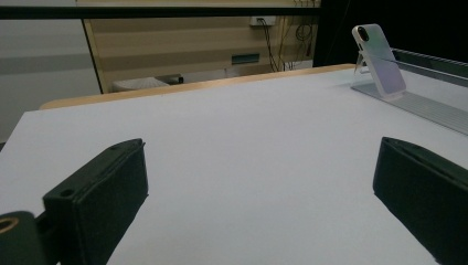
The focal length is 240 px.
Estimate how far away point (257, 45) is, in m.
1.588
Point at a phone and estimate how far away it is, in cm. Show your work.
Position in the image: (368, 33)
Edges: (364, 25), (396, 96)
Apparent size = √((396 - 364)² + (96 - 25)²) = 78 px
Real size ≈ 15.1 cm
Depth = focal length · real size / apparent size = 240 · 15.1 / 78 = 46.5 cm
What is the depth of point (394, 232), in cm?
19.0
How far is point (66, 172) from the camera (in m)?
0.242
